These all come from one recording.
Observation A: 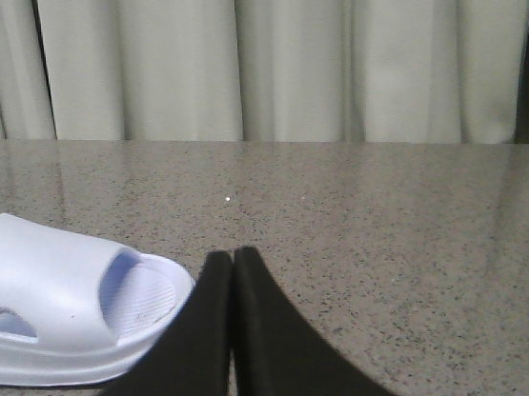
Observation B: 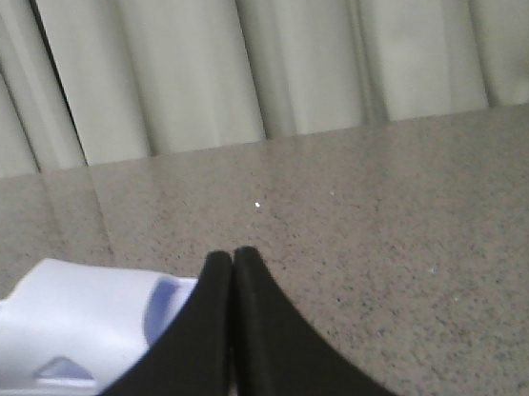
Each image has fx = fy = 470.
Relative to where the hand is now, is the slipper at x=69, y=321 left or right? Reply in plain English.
To reach the slipper at x=69, y=321, the hand has to go left.
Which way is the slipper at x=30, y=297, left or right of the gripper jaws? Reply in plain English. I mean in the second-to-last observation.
For alignment with the slipper at x=30, y=297, the direction of travel is left.
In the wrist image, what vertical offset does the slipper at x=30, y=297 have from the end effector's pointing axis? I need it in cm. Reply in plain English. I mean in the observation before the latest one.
To line the gripper up with the slipper at x=30, y=297 in its own frame, it must move 7.4 cm down.
